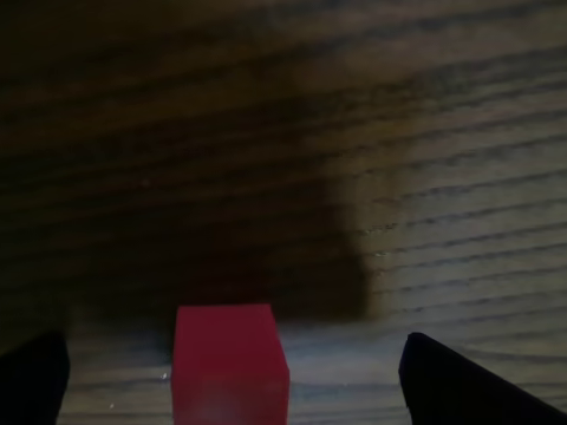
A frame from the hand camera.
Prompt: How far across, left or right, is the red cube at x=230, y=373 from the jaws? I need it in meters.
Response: right 0.001 metres

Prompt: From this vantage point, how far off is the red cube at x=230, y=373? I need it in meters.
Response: 0.078 metres

